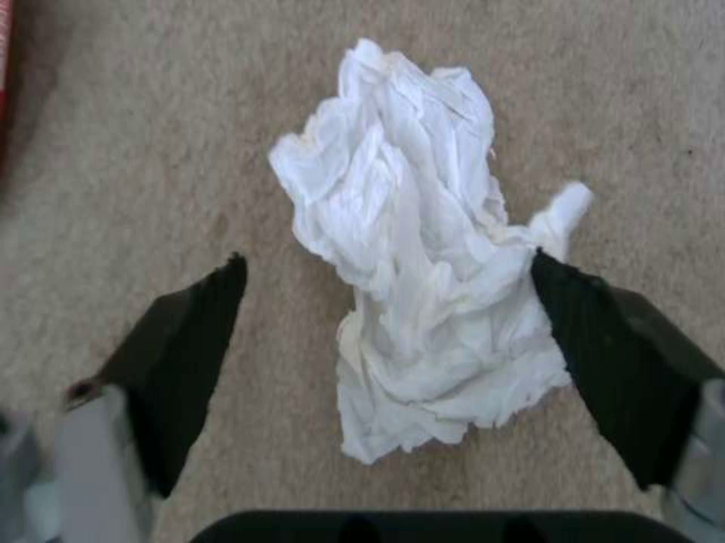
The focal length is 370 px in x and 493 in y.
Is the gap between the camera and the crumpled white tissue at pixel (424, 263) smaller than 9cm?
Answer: Nope
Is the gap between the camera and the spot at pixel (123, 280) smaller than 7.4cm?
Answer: Nope
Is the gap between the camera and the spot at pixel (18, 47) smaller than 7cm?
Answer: Nope
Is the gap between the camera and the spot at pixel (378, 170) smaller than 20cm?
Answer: Yep
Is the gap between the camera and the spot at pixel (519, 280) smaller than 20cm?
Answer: Yep
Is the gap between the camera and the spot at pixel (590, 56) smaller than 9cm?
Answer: Nope
